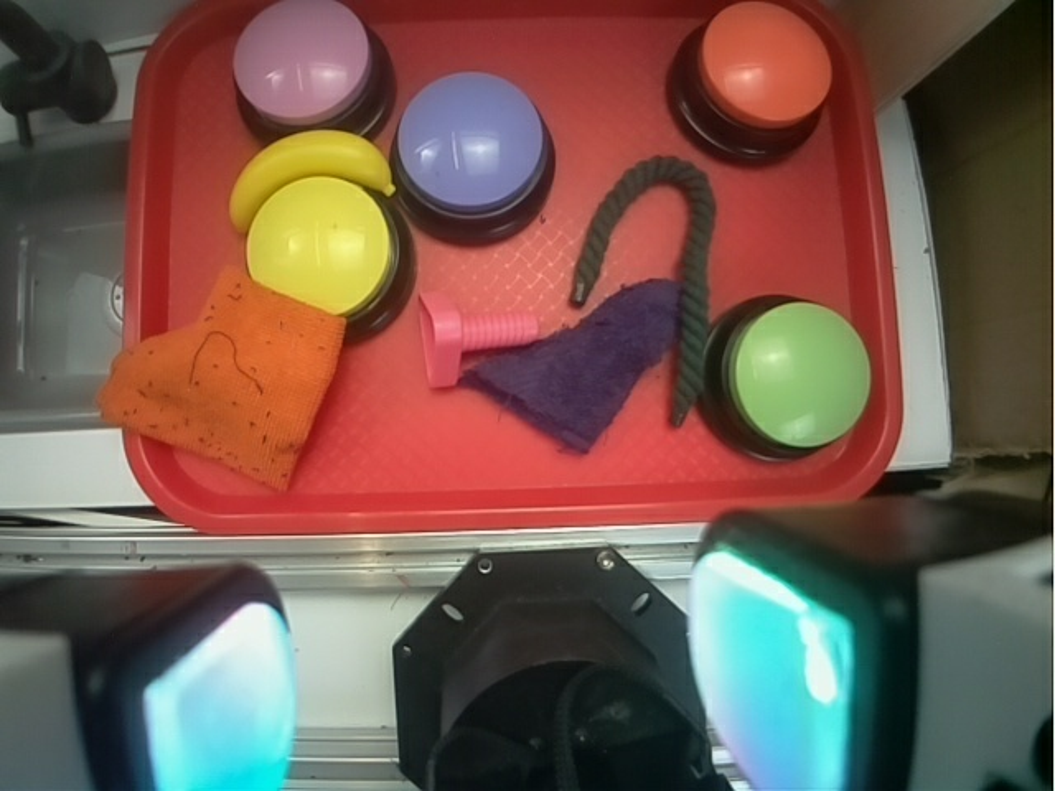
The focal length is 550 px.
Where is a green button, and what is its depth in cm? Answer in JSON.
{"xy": [800, 358], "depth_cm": 25.7}
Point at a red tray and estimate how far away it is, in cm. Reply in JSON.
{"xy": [404, 454], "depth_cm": 28.5}
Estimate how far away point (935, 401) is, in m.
0.300
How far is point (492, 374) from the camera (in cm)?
27.5
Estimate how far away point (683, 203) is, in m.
0.295
